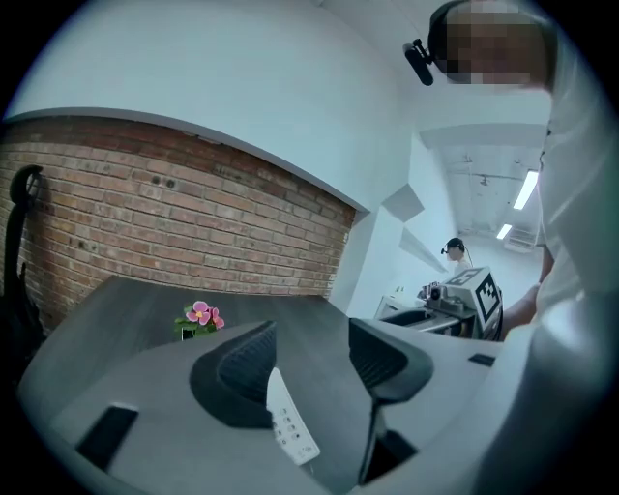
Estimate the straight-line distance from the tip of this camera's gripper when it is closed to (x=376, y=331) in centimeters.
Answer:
5.0

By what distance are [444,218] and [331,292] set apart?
2.631 metres

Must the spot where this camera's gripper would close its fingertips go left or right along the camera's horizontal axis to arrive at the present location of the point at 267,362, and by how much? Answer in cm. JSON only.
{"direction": "left", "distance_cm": 3.5}

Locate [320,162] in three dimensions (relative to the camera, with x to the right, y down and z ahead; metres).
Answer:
(0.050, -0.408, 0.641)

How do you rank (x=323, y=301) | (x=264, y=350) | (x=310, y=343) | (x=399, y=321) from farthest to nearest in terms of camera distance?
(x=323, y=301) > (x=310, y=343) > (x=399, y=321) > (x=264, y=350)

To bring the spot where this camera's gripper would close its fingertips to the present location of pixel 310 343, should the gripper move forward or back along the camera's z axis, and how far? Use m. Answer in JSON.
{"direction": "forward", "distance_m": 0.381}

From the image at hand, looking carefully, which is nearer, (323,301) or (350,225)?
(323,301)

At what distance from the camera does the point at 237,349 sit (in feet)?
0.176

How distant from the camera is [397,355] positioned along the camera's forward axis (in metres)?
0.047

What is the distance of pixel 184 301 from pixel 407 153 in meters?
1.398

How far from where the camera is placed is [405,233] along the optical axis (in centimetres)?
127.1

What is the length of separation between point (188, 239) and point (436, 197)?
104.97 inches

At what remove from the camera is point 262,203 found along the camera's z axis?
67.4cm

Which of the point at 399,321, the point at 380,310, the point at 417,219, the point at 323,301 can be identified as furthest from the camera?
the point at 380,310

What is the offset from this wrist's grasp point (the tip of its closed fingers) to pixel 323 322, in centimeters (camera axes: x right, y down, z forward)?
(5.7, 31.4, 55.5)

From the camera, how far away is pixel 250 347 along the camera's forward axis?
6.2 cm

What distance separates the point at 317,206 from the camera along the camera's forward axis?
843 mm

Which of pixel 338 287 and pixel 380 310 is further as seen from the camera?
pixel 380 310

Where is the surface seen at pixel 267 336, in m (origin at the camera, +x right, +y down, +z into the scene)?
(-0.026, 0.055, 0.079)

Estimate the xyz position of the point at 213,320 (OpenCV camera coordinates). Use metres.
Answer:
(-0.230, 0.174, 0.287)

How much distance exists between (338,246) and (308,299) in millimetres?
416

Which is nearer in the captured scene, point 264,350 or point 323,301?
point 264,350

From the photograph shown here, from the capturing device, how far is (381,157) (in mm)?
854

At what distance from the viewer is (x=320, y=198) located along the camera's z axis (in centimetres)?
84.1

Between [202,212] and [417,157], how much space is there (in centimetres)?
128.7

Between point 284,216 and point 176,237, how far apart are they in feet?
1.716

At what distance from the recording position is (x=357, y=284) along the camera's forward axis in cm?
89.0
